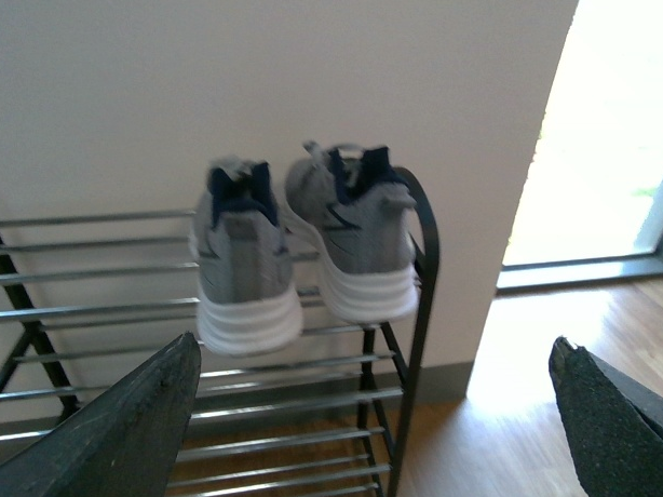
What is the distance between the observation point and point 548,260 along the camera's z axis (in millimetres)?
1269

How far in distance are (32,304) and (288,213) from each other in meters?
0.404

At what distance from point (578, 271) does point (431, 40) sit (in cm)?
102.3

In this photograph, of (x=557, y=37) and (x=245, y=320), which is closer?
(x=245, y=320)

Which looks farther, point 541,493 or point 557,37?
point 541,493

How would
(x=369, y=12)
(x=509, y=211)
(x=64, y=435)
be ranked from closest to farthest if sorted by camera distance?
(x=64, y=435) → (x=369, y=12) → (x=509, y=211)

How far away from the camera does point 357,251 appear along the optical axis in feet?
1.065

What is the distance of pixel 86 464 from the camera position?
0.062m

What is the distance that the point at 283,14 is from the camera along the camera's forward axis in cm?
43.8

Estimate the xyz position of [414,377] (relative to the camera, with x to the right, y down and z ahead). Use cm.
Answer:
(8.5, 13.2, 43.8)

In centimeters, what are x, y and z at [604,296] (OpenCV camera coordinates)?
(73.5, 13.0, 114.7)

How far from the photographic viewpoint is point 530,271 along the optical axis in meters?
1.240

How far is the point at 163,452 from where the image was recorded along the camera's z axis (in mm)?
82

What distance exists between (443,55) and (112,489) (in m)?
0.509

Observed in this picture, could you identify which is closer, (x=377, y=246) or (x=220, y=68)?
(x=377, y=246)

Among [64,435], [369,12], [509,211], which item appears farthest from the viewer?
[509,211]

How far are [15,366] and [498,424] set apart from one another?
79.1 cm

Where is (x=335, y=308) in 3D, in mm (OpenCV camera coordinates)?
(3, 49, 352)

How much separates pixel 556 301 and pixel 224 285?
3.505ft

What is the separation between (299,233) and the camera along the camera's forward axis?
0.372 m

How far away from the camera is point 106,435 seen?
6.7 centimetres

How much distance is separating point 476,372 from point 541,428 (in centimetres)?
16.3

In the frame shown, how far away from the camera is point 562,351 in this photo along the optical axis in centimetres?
9.3
